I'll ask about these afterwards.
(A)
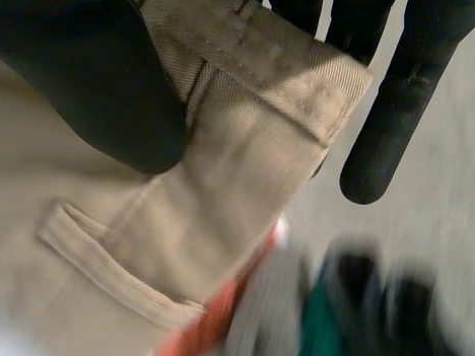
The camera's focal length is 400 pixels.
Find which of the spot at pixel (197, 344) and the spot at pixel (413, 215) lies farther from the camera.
spot at pixel (413, 215)
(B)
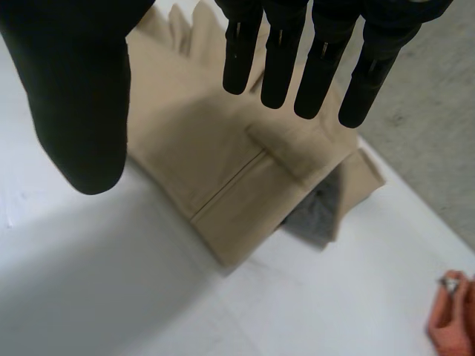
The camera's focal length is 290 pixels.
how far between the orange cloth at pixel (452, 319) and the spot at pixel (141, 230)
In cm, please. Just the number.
30.2
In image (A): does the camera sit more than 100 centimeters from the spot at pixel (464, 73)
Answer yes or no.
No.
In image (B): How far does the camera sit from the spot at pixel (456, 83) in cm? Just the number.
51.2
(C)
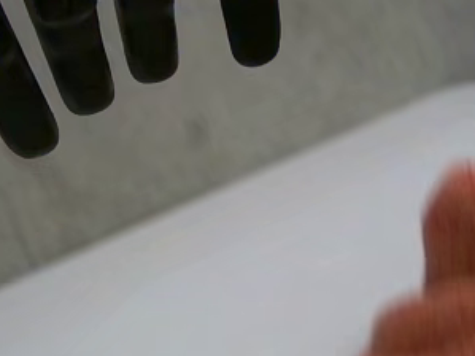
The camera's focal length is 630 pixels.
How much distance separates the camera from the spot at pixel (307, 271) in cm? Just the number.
42.0
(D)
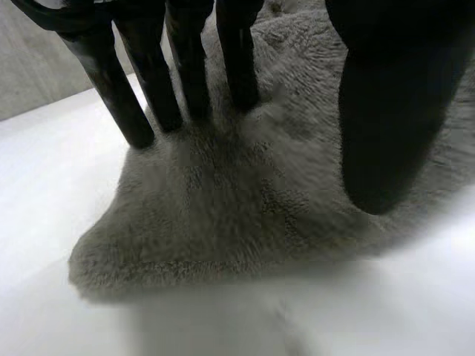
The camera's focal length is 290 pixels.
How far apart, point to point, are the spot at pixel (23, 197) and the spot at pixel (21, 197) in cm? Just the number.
0.3
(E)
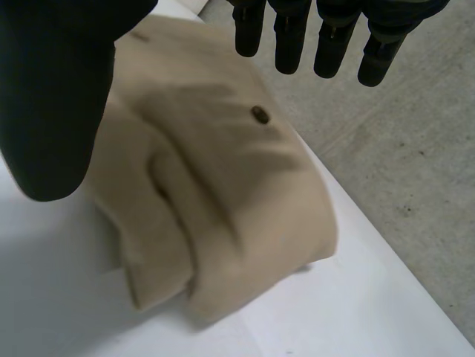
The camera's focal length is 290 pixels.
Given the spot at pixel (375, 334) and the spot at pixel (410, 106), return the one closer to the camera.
spot at pixel (375, 334)
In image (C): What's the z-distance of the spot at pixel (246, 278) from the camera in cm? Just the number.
43.7
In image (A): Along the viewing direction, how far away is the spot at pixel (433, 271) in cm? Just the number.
63.2
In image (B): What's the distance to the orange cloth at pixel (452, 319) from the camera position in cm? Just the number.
27.7
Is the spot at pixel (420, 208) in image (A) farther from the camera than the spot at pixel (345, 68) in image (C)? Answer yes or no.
No.
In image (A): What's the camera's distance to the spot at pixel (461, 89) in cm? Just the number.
56.0
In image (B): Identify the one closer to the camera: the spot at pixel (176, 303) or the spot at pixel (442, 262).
spot at pixel (176, 303)
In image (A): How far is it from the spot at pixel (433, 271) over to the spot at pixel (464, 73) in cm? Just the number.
30.6
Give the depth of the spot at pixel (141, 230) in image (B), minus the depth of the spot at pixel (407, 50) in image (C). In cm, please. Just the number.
-71.5
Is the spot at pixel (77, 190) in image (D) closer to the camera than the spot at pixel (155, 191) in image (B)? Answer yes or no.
No.
